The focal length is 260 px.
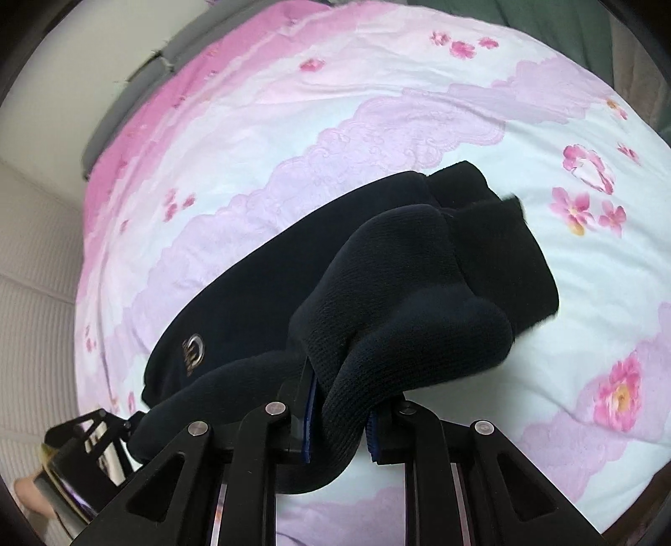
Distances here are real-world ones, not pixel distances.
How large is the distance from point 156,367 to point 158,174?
0.463m

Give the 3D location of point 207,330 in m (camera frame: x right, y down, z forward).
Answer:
(-0.144, 0.046, 0.246)

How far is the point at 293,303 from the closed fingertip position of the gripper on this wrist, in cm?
10.7

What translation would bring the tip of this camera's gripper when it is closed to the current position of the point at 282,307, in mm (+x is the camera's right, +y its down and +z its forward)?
(-55, -18, 98)

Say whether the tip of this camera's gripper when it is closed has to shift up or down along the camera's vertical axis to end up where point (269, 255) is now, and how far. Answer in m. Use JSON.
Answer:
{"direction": "up", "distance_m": 0.068}

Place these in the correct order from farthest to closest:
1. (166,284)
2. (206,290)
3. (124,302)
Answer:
(124,302) → (166,284) → (206,290)

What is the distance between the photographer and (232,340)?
233 millimetres

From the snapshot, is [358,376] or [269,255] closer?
[358,376]

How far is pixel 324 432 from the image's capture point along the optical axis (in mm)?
83

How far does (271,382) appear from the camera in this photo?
4.64 inches

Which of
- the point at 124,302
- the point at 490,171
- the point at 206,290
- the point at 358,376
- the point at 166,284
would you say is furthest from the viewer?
the point at 124,302

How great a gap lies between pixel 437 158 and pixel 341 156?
0.107m

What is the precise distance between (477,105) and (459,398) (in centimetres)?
29.9

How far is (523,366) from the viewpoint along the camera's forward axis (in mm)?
157

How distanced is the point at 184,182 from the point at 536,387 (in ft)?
1.820

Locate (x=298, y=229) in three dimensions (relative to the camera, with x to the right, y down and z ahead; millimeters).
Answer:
(-42, -56, 241)

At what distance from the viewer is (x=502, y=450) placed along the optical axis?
0.165ft

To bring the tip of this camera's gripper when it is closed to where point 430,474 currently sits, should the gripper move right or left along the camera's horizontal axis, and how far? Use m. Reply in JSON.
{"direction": "right", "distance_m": 0.020}

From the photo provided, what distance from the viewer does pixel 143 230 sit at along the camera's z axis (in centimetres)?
39.3

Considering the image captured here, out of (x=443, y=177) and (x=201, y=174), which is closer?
(x=443, y=177)

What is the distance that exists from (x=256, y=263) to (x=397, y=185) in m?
0.156

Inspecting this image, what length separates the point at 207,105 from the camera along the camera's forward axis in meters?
0.458

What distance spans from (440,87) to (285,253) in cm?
29.6

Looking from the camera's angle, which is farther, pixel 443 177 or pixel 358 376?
pixel 443 177

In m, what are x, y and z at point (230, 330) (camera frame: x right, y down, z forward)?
(-0.112, 0.043, 0.237)

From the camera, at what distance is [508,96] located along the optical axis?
0.220m

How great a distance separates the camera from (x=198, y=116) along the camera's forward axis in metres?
0.459
